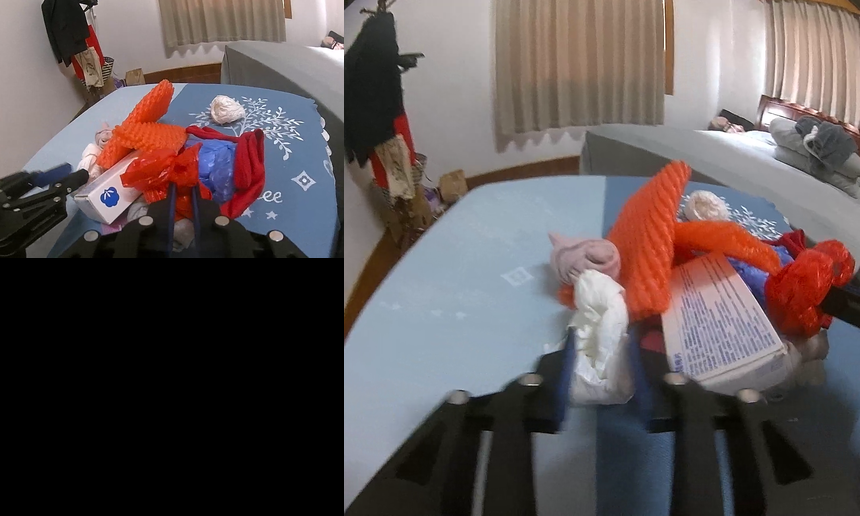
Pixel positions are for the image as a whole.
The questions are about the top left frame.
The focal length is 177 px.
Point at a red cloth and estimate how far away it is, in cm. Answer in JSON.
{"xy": [250, 169], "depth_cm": 14.8}
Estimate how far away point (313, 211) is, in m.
0.142
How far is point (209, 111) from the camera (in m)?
0.332
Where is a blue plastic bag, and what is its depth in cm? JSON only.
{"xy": [217, 169], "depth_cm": 16.6}
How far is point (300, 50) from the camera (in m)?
1.034
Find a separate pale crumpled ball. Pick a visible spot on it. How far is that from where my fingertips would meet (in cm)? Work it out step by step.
Where the fingertips would meet: at (184, 193), depth ≈ 12.9 cm
Separate pale crumpled ball: at (227, 110), depth ≈ 27.0 cm
Forward = object depth − fingertip depth = 27.0 − 12.9 = 14.1 cm
Right of the fingertips ≈ 6.8 cm
Down from the fingertips ≈ -9.1 cm
Total distance = √(forward² + right² + down²) = √(14.1² + 6.8² + (-9.1)²) = 18.1 cm
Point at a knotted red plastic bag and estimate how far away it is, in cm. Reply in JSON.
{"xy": [165, 175], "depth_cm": 12.1}
